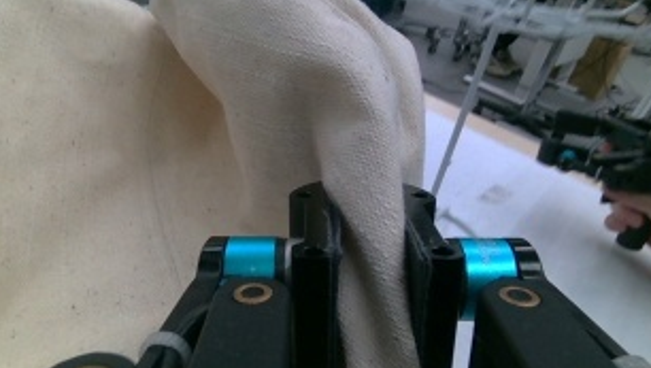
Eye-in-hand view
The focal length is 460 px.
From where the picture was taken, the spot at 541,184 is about 58.3 centimeters away.
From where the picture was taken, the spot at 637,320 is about 39.7 centimeters away.
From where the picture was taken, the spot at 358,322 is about 8.8 centimeters away.
